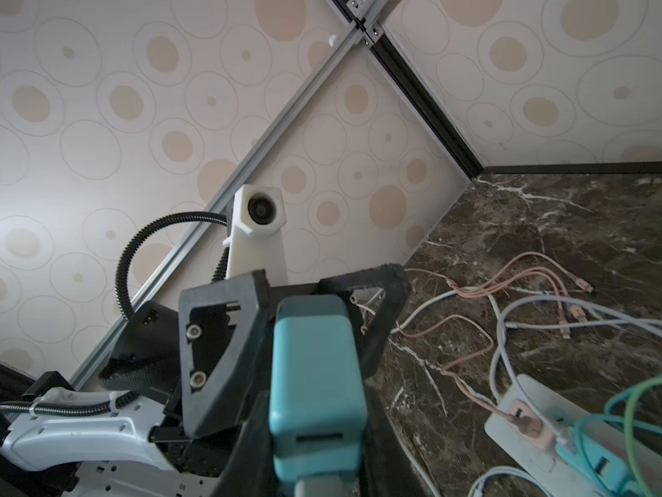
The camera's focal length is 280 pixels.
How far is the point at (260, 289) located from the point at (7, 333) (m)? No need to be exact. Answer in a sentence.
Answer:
The point at (7, 333) lies at a distance from the point at (260, 289) of about 0.81 m.
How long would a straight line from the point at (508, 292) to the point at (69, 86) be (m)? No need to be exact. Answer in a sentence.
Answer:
A straight line from the point at (508, 292) to the point at (69, 86) would be 0.84 m long.
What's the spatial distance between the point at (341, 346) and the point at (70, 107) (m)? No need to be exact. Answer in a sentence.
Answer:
The distance separating the point at (341, 346) and the point at (70, 107) is roughly 0.70 m.
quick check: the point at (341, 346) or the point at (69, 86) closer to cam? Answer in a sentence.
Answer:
Comparing how far the point at (341, 346) and the point at (69, 86) are from the camera, the nearer is the point at (341, 346).
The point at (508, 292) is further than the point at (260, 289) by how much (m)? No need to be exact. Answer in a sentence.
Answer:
Seen from the camera, the point at (508, 292) lies further off than the point at (260, 289) by about 0.34 m.
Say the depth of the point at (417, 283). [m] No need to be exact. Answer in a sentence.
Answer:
The picture puts the point at (417, 283) at a depth of 0.61 m.
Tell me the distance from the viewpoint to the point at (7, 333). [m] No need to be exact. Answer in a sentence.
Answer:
The point at (7, 333) appears at a camera distance of 0.55 m.
